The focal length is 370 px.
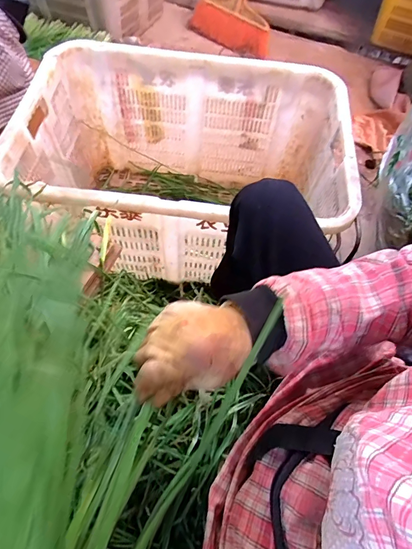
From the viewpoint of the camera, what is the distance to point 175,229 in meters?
0.699

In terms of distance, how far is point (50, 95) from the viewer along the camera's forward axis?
2.630 feet

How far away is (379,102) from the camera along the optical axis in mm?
1346

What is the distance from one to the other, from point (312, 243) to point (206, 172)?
664 mm

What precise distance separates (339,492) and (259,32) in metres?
1.598

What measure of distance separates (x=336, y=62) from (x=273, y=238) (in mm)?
1332

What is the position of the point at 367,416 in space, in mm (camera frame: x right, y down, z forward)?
(123, 109, 279)

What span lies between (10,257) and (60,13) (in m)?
1.262

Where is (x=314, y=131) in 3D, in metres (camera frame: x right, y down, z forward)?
(0.268, -0.353, 0.913)

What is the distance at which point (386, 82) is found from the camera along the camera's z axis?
4.516ft

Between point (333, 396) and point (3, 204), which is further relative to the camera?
point (3, 204)

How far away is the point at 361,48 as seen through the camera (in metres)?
1.589

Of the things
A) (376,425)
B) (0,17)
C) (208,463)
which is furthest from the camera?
(0,17)

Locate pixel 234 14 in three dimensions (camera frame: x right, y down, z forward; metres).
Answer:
(0.104, -0.968, 1.380)

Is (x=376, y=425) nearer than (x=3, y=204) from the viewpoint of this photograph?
Yes

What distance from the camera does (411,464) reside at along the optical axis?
217 mm

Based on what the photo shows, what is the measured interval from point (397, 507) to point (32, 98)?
0.855 m

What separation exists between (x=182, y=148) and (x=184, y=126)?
0.068 meters

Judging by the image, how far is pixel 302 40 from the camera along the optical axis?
1500 mm

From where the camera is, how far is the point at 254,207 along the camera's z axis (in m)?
0.503

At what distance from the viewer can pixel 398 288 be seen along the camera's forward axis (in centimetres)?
35.2

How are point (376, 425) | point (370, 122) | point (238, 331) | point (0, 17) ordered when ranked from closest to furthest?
point (376, 425)
point (238, 331)
point (0, 17)
point (370, 122)

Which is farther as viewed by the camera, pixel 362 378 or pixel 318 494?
pixel 362 378
